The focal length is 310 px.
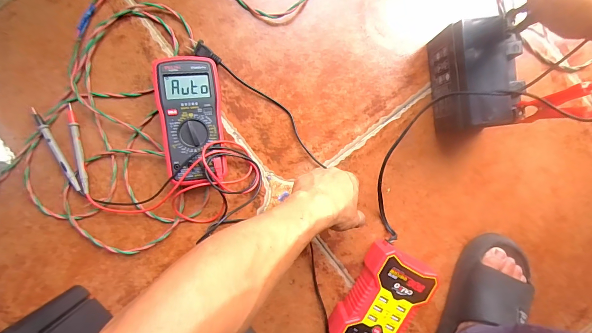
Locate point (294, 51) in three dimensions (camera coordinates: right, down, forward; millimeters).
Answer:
(-2, -184, 496)

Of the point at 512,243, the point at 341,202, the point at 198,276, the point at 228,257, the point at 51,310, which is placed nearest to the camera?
the point at 198,276

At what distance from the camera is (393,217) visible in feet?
1.660

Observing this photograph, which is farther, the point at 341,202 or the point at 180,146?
the point at 180,146

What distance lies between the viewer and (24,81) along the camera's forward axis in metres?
0.483

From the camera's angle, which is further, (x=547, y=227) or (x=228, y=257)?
(x=547, y=227)

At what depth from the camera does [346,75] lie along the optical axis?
49.9 centimetres

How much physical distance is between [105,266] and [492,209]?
25.04 inches

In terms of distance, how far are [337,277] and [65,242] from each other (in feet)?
1.448

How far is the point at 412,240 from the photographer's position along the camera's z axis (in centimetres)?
51.2

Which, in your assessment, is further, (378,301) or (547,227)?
(547,227)

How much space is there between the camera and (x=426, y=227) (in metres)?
0.516

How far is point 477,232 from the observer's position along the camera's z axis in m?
0.521

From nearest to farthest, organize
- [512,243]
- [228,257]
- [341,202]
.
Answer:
1. [228,257]
2. [341,202]
3. [512,243]

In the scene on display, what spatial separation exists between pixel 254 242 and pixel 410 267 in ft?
0.961

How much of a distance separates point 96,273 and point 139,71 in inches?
12.82

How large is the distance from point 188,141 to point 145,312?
1.006 ft

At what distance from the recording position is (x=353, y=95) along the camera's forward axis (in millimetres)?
501

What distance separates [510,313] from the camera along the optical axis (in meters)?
0.460

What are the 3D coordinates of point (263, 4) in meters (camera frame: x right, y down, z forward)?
(-0.051, -0.253, 0.485)

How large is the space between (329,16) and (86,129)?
421mm

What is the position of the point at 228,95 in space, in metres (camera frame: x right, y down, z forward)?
(-0.106, -0.113, 0.495)

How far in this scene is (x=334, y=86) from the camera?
499 millimetres
